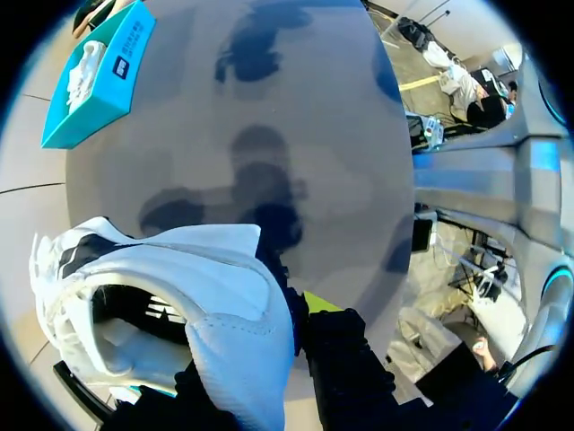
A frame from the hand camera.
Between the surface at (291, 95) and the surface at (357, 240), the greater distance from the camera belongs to the surface at (357, 240).
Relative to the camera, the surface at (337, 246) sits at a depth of 37 centimeters.
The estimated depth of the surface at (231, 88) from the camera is 30 centimeters.
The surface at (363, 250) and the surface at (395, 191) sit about 15 centimeters from each other.
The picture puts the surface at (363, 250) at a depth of 38 centimeters.
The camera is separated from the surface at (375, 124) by 33 centimeters.
